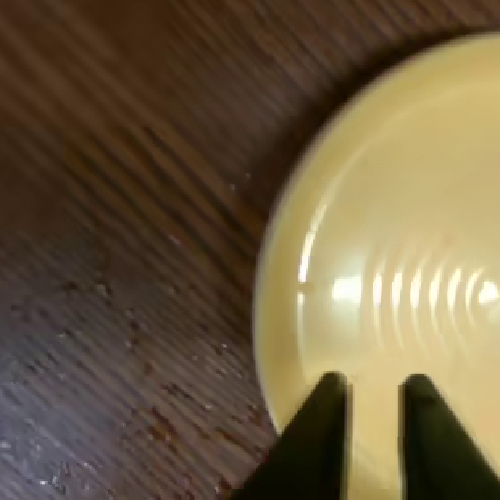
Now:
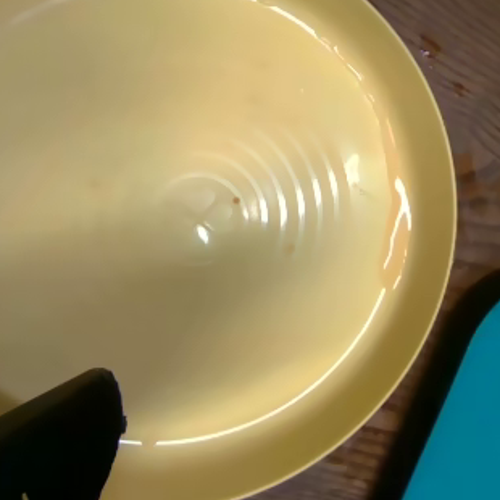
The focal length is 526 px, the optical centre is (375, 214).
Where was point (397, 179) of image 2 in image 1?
out of view
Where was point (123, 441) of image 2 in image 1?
[372, 465]
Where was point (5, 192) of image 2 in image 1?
[388, 222]
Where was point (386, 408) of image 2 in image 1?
out of view
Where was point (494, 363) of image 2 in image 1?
out of view
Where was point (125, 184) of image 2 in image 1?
[468, 247]
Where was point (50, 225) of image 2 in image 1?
[404, 259]
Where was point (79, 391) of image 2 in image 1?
on the gripper
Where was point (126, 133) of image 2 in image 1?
[489, 205]
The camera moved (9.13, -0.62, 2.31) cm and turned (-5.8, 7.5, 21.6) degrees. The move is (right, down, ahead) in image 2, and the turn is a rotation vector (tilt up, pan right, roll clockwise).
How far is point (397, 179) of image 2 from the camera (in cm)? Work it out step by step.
In image 1: out of view, so can't triangulate
Depth ≈ 20.7 cm
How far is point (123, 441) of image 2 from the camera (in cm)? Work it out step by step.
In image 1: (372, 465)
Lens distortion: small
Without the rotation = (372, 465) rotated by (5.8, -7.5, -21.6) degrees = (385, 400)
Disparity in x = 385 - 123 = 262 px
Pixels from centre = 385 - 375 = 10 px
Depth = (focal length * move right - pixels from centre * move ahead) / disparity = (526 * 9.13 - 10 * 2.31) / 262 = (4802.38 - 23.1) / 262 = 4779.28 / 262 = 18.2 cm
